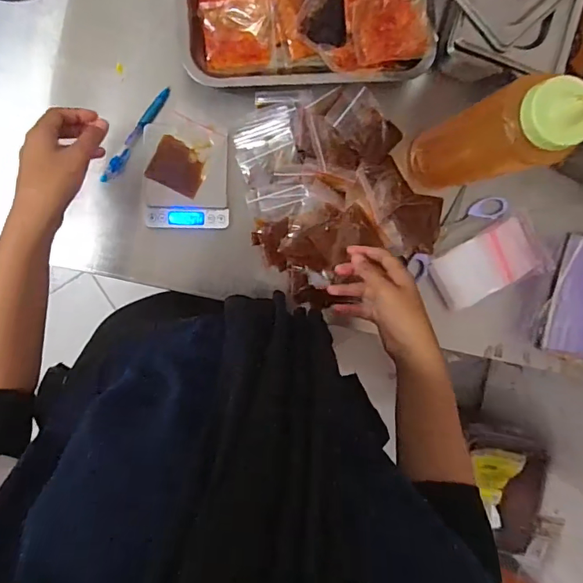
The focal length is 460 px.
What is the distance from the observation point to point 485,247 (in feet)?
1.973

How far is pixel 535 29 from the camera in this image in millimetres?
484

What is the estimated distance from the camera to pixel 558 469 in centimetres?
115.1

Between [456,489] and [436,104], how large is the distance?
18.82 inches

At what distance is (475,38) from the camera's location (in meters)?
0.474

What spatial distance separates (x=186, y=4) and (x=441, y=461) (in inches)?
21.59

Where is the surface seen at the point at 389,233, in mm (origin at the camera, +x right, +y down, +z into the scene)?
(120, -74, 583)

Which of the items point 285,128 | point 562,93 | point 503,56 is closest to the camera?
point 562,93

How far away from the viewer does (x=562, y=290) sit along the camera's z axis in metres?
0.628

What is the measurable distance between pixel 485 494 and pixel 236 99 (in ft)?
3.916

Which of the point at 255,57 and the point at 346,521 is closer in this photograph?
the point at 346,521

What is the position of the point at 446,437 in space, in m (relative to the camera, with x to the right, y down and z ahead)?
(0.139, 0.131, 0.442)

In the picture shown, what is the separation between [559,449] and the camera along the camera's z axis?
1148mm

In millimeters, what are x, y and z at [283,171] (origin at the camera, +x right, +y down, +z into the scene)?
(-12, -145, 541)

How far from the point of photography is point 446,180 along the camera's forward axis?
563mm

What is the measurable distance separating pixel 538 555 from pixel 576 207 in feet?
2.925

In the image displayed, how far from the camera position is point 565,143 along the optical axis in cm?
40.0

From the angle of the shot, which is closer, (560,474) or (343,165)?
(343,165)

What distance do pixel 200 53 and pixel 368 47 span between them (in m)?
0.201

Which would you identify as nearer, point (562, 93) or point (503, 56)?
point (562, 93)

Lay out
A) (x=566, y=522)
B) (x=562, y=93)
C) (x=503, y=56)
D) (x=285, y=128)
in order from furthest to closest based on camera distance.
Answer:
(x=566, y=522)
(x=285, y=128)
(x=503, y=56)
(x=562, y=93)

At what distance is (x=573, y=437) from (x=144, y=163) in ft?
3.611

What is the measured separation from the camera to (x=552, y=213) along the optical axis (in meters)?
0.628
